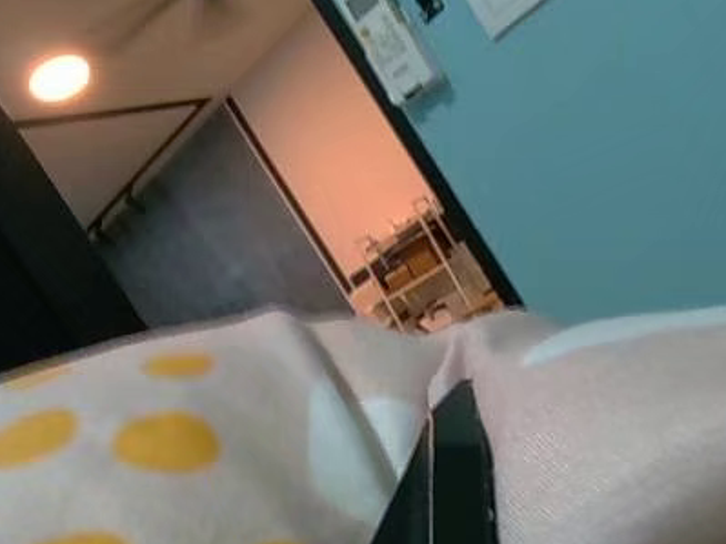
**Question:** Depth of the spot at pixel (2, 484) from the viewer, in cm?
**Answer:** 9.2cm, roughly.

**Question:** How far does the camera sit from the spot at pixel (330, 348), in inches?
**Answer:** I'd estimate 5.0in.

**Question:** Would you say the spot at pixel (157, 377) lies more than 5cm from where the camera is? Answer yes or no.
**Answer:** Yes.

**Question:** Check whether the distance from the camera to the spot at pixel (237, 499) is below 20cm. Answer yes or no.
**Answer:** Yes.

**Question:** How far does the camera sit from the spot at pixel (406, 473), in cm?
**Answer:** Depth: 7.8cm.

